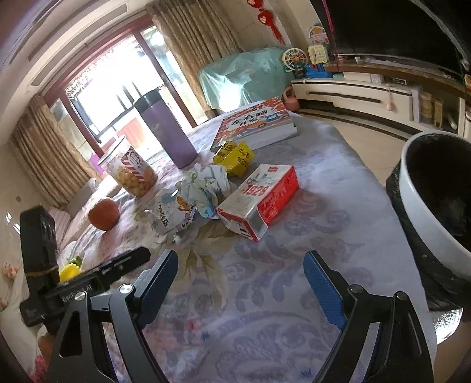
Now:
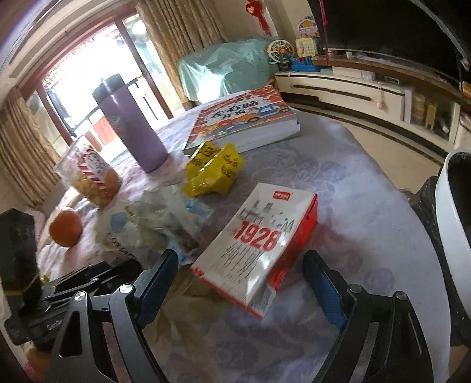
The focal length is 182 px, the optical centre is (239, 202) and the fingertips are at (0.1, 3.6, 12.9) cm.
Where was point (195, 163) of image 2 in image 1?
[219, 155]
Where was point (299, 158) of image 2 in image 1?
[293, 150]
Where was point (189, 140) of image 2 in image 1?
[214, 142]
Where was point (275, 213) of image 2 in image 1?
[267, 178]
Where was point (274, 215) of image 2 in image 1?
[267, 179]
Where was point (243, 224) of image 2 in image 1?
[248, 186]
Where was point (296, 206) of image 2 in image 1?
[280, 173]
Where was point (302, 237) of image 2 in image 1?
[286, 193]
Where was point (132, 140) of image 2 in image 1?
[168, 142]
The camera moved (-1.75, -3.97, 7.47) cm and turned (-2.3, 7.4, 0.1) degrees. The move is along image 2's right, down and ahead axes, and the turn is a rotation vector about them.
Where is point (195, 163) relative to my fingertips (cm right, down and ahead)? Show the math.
Same point in image 1: (219, 155)
Lens distortion: small
Without the rotation = (219, 155) rotated by (2.3, -7.4, -0.1) degrees = (194, 146)
Shift in y = 146 - 163 = -17 px
Pixels from centre = 146 - 202 = -56 px
Depth = (focal length * move down - pixels from centre * move ahead) / shift = (182 * (-3.97) - (-56) * 7.47) / (-17) = (-722.54 - (-418.32)) / (-17) = -304.22 / (-17) = 17.9 cm
Right of the camera ≈ -4.5 cm
Down from the camera ≈ -4.0 cm
Offset = (right, down, depth) - fingertips = (-4.5, -4.0, 17.9) - (0.1, 3.6, 12.9) = (-4.6, -7.6, 5.0) cm
If I closed now, would that point be between the fingertips? no
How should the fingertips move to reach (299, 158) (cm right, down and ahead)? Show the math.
Same point in image 1: (293, 150)
Lens distortion: small
Without the rotation = (293, 150) rotated by (2.3, -7.4, -0.1) degrees = (269, 144)
Shift in x = 269 - 299 = -30 px
Pixels from centre = 269 - 239 = 30 px
Depth = (focal length * move right - pixels from centre * move ahead) / shift = (182 * (-1.75) - 30 * 7.47) / (-30) = (-318.5 - 224.1) / (-30) = -542.6 / (-30) = 18.1 cm
Right of the camera ≈ 6.4 cm
Down from the camera ≈ -4.7 cm
Offset = (right, down, depth) - fingertips = (6.4, -4.7, 18.1) - (0.1, 3.6, 12.9) = (6.3, -8.3, 5.2) cm
If I closed now, would that point be between the fingertips? no
